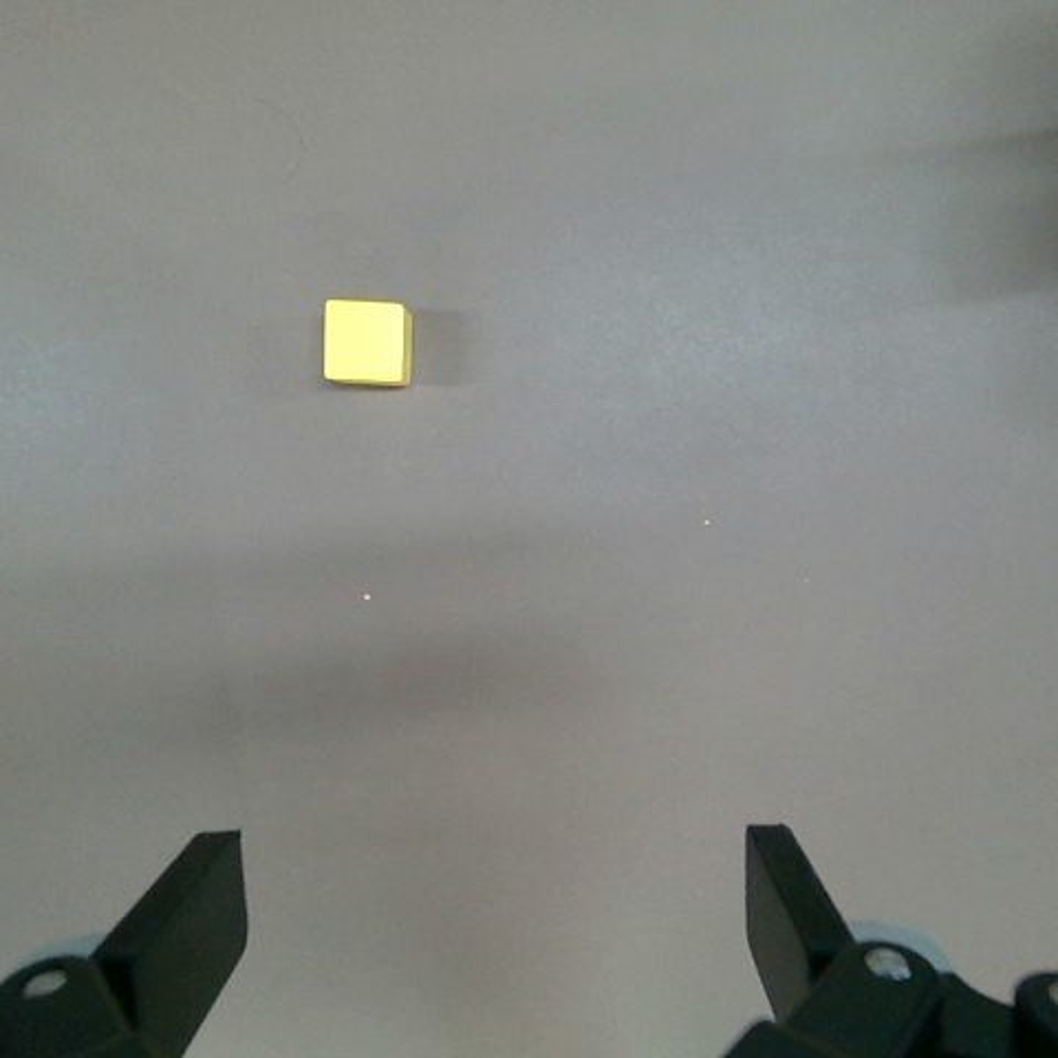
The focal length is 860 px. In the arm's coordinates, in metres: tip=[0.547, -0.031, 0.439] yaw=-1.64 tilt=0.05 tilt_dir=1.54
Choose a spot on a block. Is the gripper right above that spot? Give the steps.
Block: pixel (366, 344)
Spot straight below the gripper: (563, 543)
Error right in the image ~ -0.122 m
Error up in the image ~ 0.134 m
Image right, in the arm's axes = (cos(yaw), sin(yaw)) = (cos(-1.64), sin(-1.64)) = (-0.069, -0.998)
Image up, in the arm's axes = (-sin(yaw), cos(yaw)) = (0.998, -0.069)
Move = error right * image right + error up * image up = -0.122 * (-0.069, -0.998) + 0.134 * (0.998, -0.069) = (0.142, 0.113) m
Goal = tip + move = (0.547, -0.031) + (0.142, 0.113) = (0.689, 0.082) m
Distance to move = sqrt(0.142**2 + 0.113**2) = 0.181 m
Lined up (within 0.02 m)? 0.181 >= 0.02, so no
